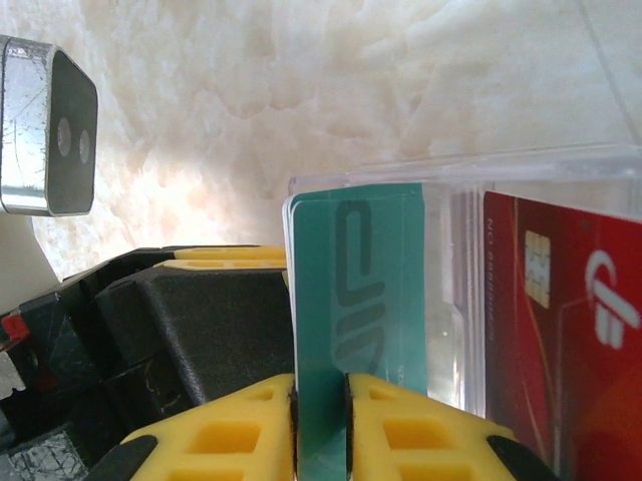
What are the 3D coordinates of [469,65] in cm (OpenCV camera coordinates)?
(4.8, -5.8, 12.6)

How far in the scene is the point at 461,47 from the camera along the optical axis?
4.98 inches

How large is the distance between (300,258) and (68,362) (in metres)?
0.059

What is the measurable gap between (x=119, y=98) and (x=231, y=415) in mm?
293

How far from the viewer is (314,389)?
3.37 inches

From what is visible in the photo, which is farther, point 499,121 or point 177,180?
point 177,180

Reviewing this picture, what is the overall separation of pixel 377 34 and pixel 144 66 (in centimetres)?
18.2

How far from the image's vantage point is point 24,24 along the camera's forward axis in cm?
39.6

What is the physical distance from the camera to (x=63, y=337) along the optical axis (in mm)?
89

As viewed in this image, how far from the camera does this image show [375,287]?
9.8 centimetres

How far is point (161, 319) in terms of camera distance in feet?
0.319

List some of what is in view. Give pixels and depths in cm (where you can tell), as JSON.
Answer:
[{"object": "teal card", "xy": [366, 282], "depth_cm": 9.6}, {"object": "red card", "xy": [562, 302]}]

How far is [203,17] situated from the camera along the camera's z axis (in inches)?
8.22

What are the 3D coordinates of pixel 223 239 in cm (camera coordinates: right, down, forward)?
(-5.9, -0.3, 23.7)

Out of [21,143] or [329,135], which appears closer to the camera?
[21,143]

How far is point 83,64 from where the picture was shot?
1.055ft

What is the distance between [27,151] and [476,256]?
131 mm

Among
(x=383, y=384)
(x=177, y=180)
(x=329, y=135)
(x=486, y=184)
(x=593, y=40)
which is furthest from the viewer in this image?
(x=177, y=180)
